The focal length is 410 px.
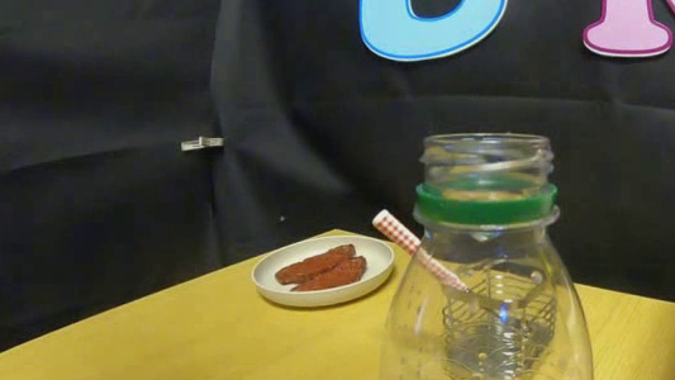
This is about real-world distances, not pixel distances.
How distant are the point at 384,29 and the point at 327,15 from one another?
185 millimetres

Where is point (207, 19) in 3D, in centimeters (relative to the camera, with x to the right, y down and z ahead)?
(-42.7, -56.3, 107.9)

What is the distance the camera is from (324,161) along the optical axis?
2.872 feet

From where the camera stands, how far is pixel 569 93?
460mm

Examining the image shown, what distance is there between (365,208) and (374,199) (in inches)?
1.79

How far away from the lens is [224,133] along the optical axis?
3.596 ft

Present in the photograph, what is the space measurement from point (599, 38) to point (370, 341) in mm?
495

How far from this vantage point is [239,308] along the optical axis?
52.9 cm

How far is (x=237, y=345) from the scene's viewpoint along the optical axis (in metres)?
0.428

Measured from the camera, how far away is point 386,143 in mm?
720

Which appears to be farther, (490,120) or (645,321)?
(490,120)

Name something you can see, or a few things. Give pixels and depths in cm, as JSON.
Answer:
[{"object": "bottle", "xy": [485, 373], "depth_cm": 7.8}]

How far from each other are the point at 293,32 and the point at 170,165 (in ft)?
1.635

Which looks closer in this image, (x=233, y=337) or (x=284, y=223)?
(x=233, y=337)

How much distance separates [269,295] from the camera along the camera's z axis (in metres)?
0.523

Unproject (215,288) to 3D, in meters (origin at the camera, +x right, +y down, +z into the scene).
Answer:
(-0.198, 0.160, 0.614)

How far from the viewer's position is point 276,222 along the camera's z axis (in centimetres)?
106.2
